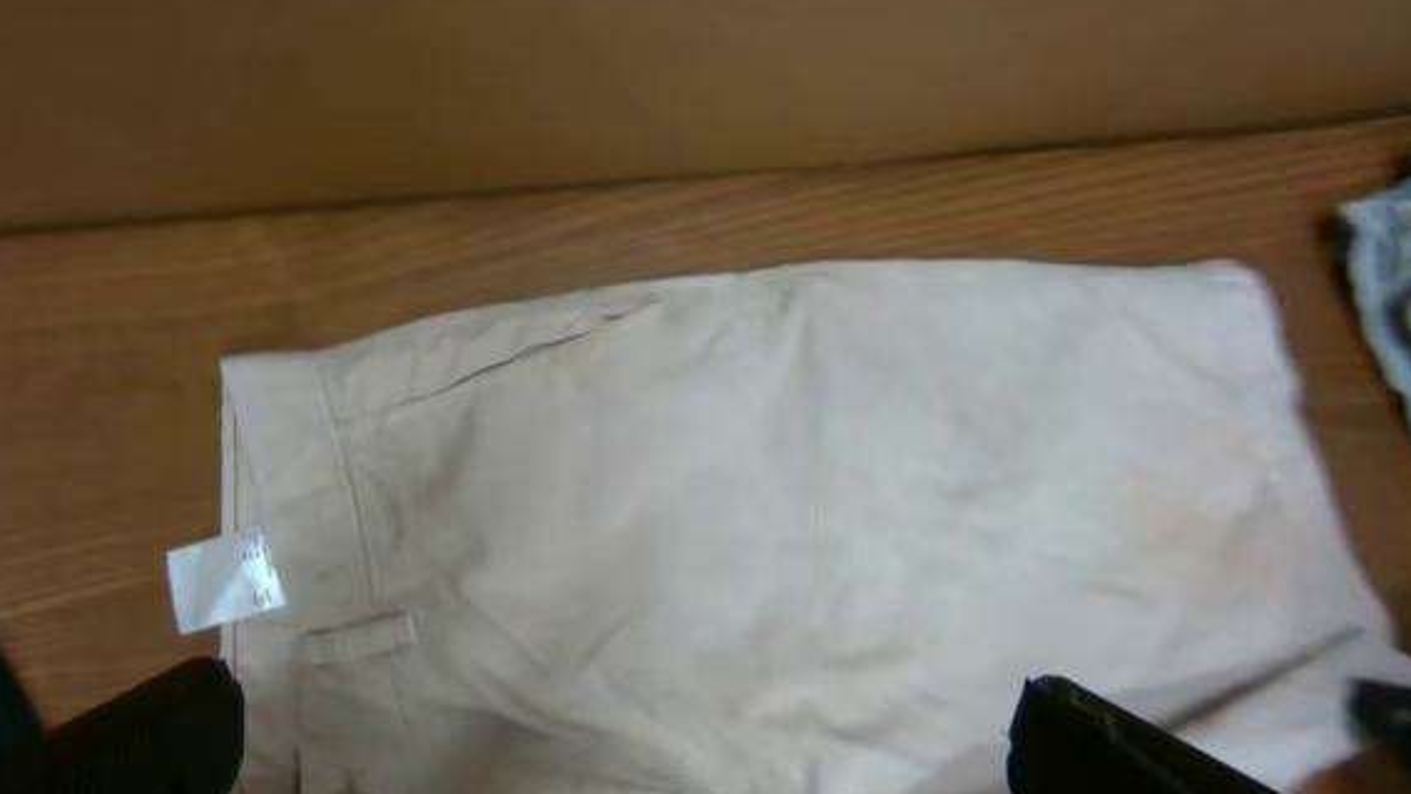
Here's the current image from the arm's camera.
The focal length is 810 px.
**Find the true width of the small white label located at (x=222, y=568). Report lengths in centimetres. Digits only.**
4.2

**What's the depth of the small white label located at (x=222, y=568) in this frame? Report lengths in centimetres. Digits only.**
35.0

